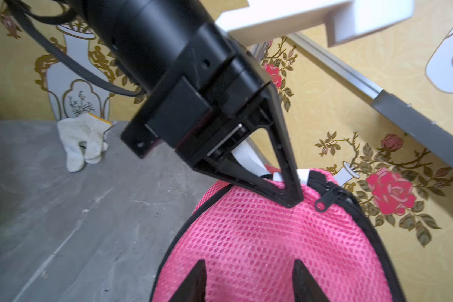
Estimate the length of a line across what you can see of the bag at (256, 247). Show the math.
True span ≈ 14.8 cm
Edges: (169, 247), (384, 247)
Span in pixels = 384 - 169 = 215 px
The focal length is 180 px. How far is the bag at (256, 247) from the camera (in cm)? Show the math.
Depth = focal length * true span / span in pixels = 180 * 14.8 / 215 = 12.4 cm
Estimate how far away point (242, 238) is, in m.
0.124
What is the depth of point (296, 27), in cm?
10.1
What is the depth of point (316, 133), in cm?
65.0
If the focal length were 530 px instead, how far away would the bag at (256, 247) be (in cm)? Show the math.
Depth = focal length * true span / span in pixels = 530 * 14.8 / 215 = 36.5 cm
